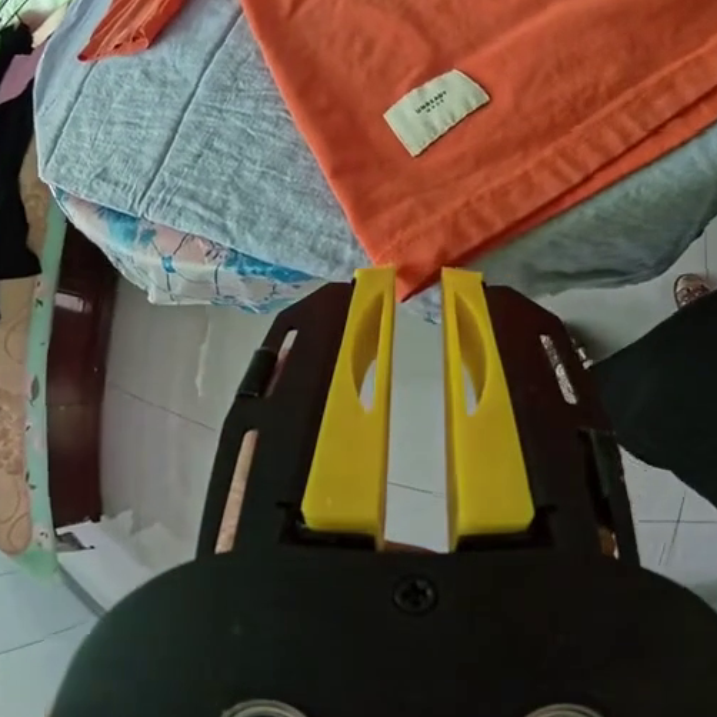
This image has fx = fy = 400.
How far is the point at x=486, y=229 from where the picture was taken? 0.214 m
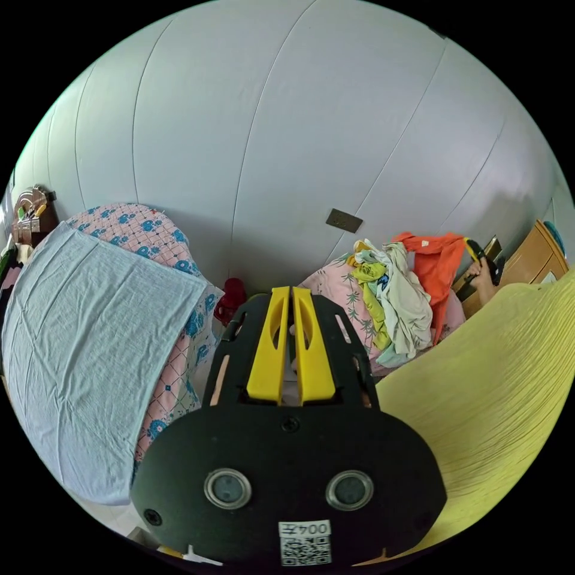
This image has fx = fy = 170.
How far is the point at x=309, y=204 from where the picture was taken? 0.880 m
